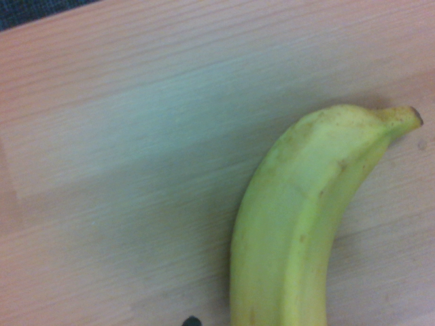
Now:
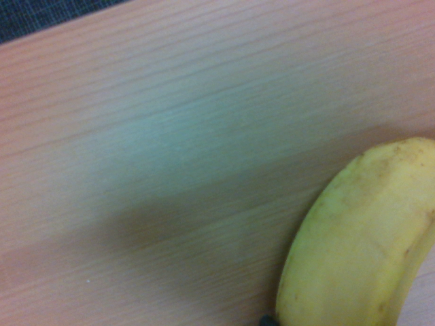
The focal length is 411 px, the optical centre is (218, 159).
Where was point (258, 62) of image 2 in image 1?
[243, 41]
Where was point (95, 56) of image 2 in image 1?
[111, 31]
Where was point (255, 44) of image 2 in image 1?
[241, 26]
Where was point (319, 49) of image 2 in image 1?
[293, 31]
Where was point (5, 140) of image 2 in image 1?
[36, 98]
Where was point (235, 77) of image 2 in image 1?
[224, 53]
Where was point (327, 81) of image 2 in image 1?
[299, 59]
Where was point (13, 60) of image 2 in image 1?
[44, 33]
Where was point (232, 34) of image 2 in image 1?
[223, 17]
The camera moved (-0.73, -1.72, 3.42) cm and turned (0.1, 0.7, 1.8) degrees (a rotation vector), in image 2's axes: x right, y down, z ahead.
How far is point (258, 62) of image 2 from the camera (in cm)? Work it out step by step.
In image 1: (243, 41)
Lens distortion: small
With the camera's turn undone = (243, 41) rotated by (-0.1, -0.7, -1.8) degrees = (234, 41)
Shift in x = 234 - 258 = -24 px
Pixels from centre = 234 - 218 = 16 px
Depth = (focal length * move right - pixels from centre * move ahead) / shift = (411 * (-0.73) - 16 * 3.42) / (-24) = (-300.03 - 54.72) / (-24) = -354.75 / (-24) = 14.8 cm
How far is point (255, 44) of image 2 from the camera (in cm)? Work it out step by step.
In image 1: (241, 26)
Lens distortion: small
With the camera's turn undone = (241, 26) rotated by (-0.1, -0.7, -1.8) degrees = (232, 26)
Shift in x = 232 - 255 = -23 px
Pixels from centre = 232 - 218 = 14 px
Depth = (focal length * move right - pixels from centre * move ahead) / shift = (411 * (-0.73) - 14 * 3.42) / (-23) = (-300.03 - 47.88) / (-23) = -347.91 / (-23) = 15.1 cm
